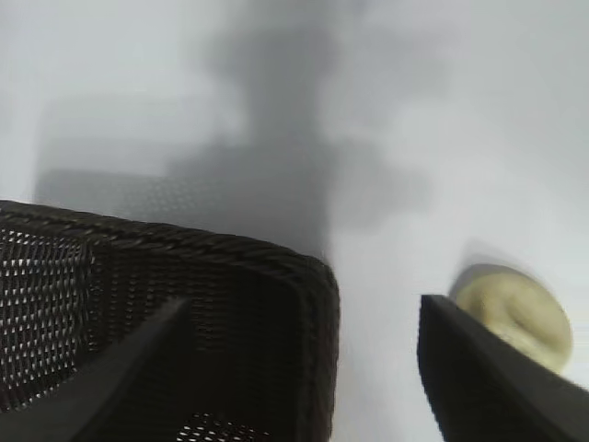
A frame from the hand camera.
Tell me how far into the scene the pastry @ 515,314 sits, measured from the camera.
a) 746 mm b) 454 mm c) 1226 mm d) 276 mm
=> d
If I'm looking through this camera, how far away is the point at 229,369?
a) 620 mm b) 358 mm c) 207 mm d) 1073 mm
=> b
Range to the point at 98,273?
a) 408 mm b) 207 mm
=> a
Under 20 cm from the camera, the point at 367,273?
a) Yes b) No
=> b
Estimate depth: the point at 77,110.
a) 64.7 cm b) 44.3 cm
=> b
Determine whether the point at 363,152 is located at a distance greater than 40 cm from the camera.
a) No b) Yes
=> a
